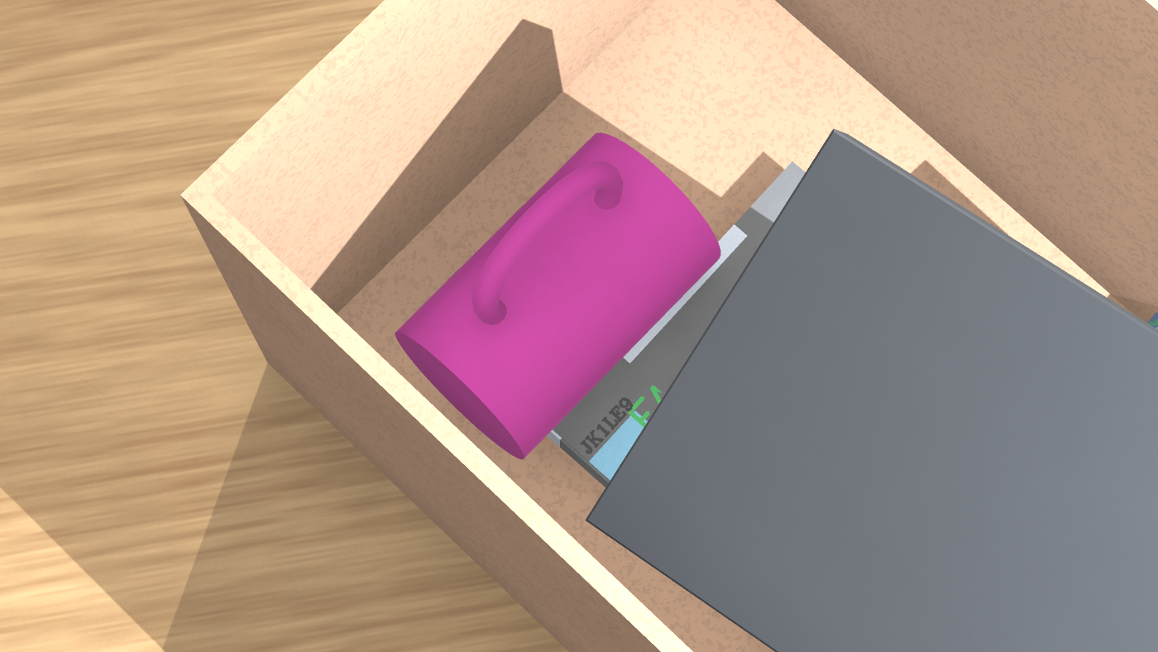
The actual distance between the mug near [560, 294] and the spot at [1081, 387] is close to 22.5 cm.
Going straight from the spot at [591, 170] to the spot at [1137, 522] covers 24.4 cm.
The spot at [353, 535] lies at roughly 89.3 cm from the camera.
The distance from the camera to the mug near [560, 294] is 84.5 cm.
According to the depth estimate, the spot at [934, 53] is 86.8 cm from the camera.
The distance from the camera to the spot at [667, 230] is 85.6 cm.
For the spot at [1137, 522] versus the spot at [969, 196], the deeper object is the spot at [969, 196].
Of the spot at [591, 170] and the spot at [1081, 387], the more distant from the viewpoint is the spot at [591, 170].
